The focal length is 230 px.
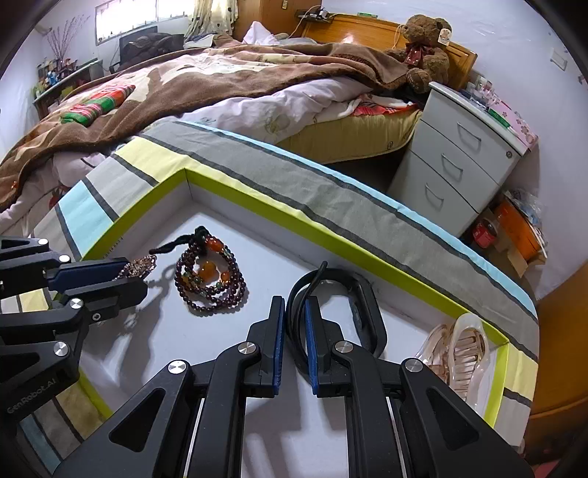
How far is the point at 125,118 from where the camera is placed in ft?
1.185

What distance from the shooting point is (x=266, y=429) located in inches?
3.59

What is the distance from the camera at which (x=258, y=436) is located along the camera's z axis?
0.289 feet

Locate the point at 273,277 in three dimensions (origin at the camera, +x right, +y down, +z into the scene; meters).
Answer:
(-0.012, 0.019, 0.143)

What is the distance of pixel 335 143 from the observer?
635 mm

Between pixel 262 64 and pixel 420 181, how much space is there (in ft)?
2.757

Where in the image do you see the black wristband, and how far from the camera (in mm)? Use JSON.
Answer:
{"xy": [357, 308], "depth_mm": 127}

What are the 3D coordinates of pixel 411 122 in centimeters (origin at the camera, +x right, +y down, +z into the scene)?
(45.1, -47.1, 67.5)

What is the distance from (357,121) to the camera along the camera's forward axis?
61.3 centimetres

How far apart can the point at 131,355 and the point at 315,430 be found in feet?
0.382

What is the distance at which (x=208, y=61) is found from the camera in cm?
77.3

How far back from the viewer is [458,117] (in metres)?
0.505

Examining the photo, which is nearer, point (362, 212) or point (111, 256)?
point (111, 256)

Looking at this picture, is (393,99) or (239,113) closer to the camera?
(239,113)

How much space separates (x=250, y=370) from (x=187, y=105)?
53.1cm

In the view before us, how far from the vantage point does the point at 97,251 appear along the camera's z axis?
0.353 ft

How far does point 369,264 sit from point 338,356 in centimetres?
6.5

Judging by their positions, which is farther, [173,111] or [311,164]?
[173,111]
